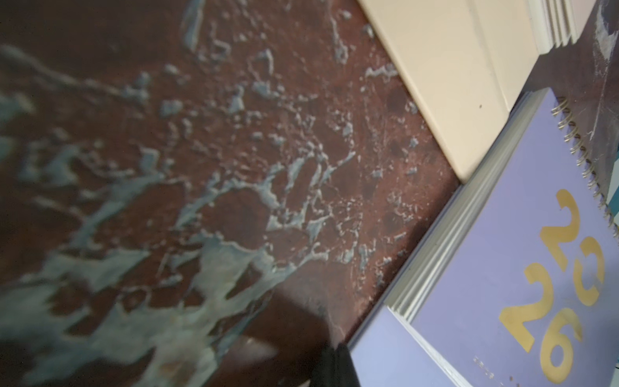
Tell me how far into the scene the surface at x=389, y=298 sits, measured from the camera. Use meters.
0.103m
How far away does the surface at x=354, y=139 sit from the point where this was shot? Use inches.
3.4in
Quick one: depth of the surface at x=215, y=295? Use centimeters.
7.2cm
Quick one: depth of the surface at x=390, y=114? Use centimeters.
9.3cm
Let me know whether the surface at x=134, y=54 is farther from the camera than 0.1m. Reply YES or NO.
NO
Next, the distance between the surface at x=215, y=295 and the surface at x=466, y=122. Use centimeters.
11.5cm
